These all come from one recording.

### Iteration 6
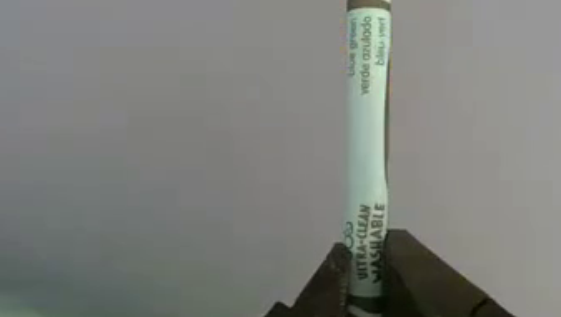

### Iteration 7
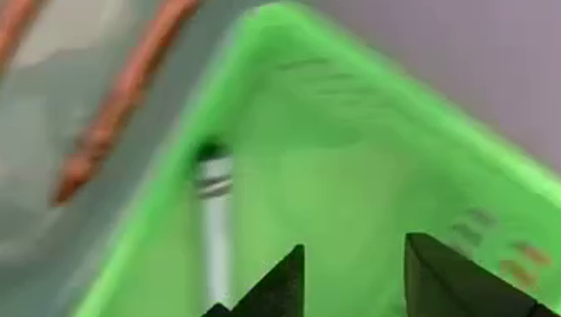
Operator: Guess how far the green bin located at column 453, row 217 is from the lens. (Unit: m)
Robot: approx. 0.183 m
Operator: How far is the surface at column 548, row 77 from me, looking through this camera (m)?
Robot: approx. 0.185 m
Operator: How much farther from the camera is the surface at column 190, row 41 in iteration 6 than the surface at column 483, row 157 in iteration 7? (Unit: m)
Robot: 0.050 m
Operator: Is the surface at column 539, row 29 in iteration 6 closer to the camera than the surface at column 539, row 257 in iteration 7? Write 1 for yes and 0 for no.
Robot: 0
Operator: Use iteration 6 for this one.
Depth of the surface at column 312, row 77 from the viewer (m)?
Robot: approx. 0.191 m
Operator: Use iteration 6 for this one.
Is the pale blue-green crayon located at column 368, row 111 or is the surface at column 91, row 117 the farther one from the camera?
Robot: the surface at column 91, row 117
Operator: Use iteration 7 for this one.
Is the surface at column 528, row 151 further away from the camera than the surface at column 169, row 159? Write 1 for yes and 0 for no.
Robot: 1
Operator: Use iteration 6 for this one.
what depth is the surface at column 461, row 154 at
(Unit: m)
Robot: approx. 0.212 m
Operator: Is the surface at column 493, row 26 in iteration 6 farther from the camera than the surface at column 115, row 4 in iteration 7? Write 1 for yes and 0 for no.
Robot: 1
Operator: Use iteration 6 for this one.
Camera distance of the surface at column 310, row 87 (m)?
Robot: approx. 0.191 m
